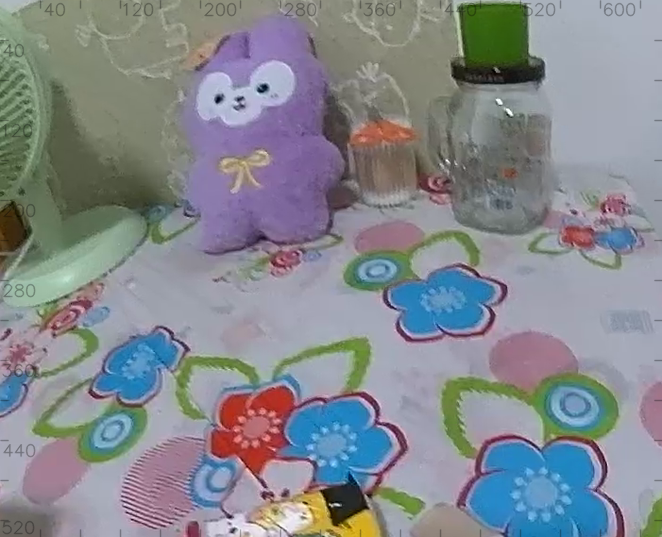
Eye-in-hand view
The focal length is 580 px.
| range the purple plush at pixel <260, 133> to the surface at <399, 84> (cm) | 16 |
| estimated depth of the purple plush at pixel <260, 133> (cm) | 48 |
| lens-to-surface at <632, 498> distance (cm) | 23 |
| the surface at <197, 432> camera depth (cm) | 33 |
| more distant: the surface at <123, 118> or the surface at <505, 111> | surface at <123, 118> |
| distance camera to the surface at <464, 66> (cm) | 41 |
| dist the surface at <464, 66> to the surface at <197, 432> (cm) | 32 |
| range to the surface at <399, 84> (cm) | 56 |
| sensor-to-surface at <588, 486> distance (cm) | 25 |
